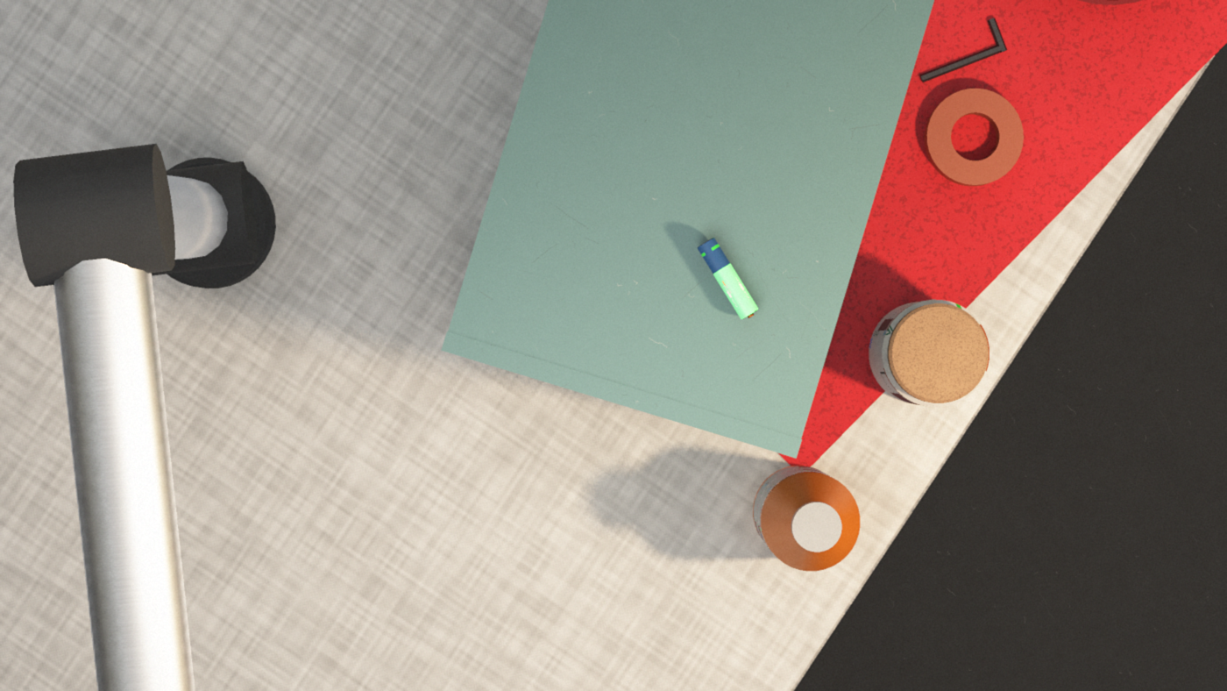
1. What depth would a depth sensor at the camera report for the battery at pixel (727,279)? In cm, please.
170 centimeters.
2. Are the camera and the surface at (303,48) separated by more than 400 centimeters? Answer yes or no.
No.
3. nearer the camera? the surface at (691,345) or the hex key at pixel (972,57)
The surface at (691,345).
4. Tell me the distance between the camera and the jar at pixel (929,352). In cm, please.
205 centimeters.
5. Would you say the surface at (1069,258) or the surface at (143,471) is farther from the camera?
The surface at (1069,258).
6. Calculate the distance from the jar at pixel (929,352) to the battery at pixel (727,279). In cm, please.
38 centimeters.
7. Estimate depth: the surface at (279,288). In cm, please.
219 centimeters.
